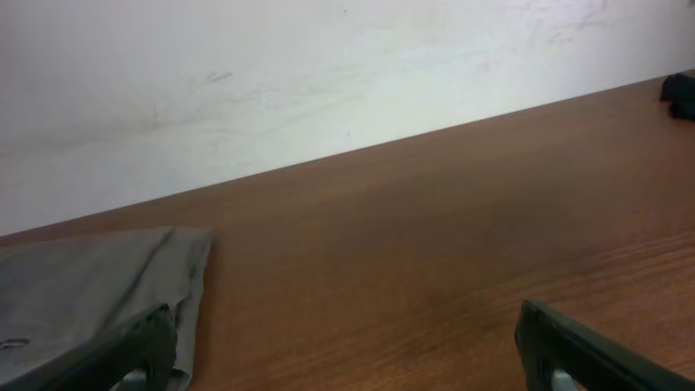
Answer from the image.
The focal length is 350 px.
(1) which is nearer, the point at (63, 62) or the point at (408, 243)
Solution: The point at (408, 243).
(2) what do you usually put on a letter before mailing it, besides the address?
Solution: a postage stamp
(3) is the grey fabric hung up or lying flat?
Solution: lying flat
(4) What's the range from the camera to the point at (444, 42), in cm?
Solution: Approx. 59.7 cm.
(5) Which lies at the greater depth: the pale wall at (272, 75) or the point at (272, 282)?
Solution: The pale wall at (272, 75).
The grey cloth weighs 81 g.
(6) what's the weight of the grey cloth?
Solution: 81 g
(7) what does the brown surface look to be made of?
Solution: wood, or a wood-look finish
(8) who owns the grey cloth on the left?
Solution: can't tell from a photo
